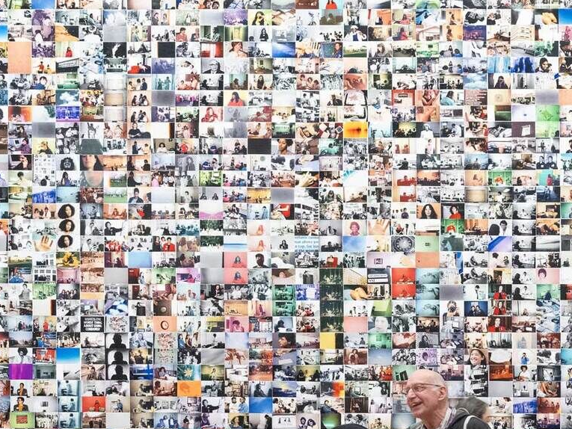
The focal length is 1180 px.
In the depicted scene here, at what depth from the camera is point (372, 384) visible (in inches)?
301

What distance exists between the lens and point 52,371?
783cm

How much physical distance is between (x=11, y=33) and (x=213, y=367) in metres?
2.57

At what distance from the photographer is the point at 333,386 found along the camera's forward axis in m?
7.68

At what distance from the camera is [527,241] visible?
7.69 metres

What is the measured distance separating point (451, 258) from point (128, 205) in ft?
7.03

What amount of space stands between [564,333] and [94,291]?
10.1ft

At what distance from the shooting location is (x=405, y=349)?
766 centimetres

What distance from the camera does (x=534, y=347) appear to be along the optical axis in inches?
300

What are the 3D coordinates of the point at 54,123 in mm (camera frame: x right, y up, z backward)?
(-1509, 587, -7992)

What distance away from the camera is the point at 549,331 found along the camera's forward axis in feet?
25.0

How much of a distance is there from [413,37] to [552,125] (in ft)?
3.55

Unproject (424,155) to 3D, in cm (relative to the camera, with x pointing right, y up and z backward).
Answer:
(91, 38, -778)

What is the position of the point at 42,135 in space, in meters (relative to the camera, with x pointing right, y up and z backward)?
(-1.59, 0.51, -7.99)

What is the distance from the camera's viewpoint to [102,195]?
26.0 ft

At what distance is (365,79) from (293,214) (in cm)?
101

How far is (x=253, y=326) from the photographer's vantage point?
25.5 feet

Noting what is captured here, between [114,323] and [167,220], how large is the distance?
2.49ft
